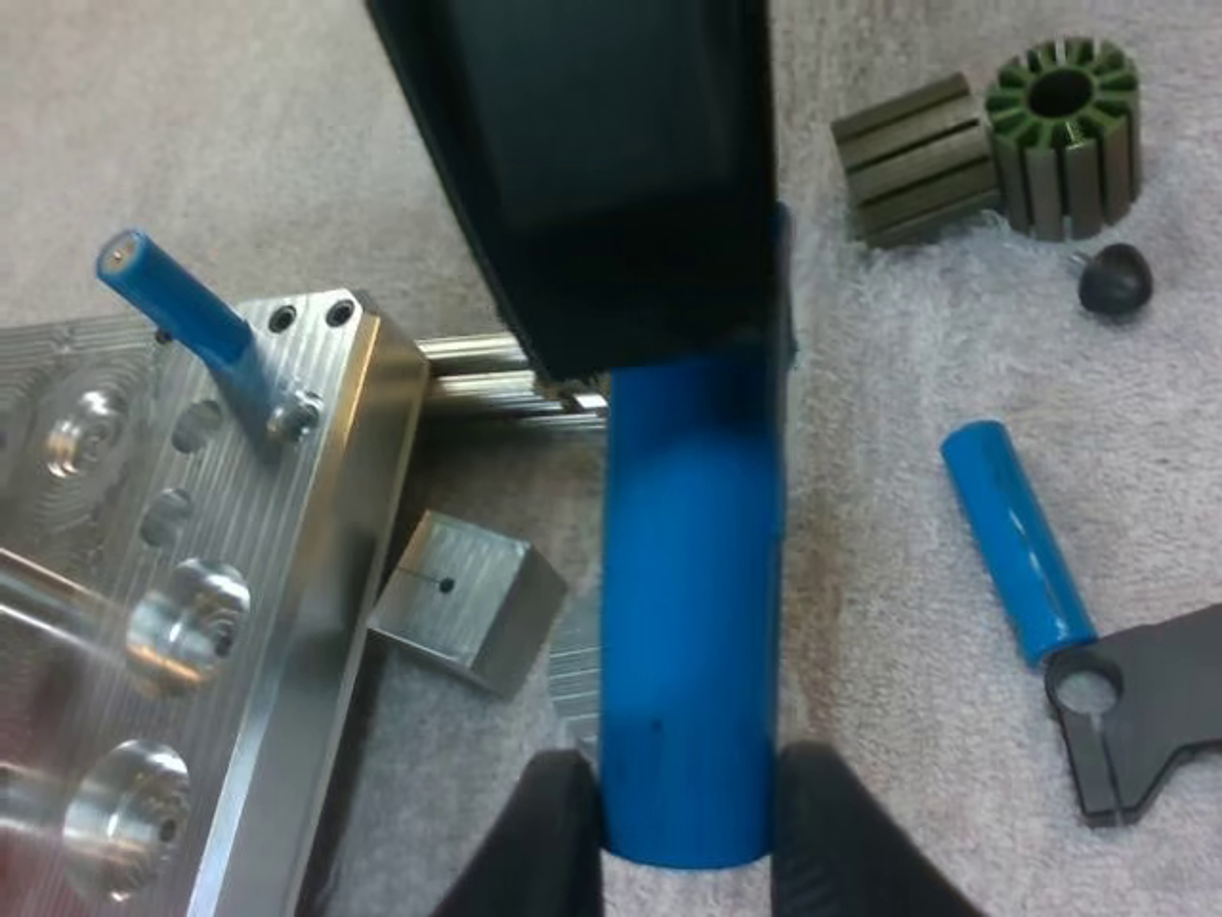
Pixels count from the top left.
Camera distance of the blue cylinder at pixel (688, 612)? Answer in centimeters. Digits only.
9.3
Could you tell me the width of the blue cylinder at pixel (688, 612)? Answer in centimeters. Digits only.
1.5
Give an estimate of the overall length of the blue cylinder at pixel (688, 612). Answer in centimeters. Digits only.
4.3
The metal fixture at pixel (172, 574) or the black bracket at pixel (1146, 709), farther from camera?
metal fixture
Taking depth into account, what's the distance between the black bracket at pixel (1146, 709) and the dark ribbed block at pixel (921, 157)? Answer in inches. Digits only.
6.5
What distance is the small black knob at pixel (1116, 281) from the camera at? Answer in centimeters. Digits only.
31.6
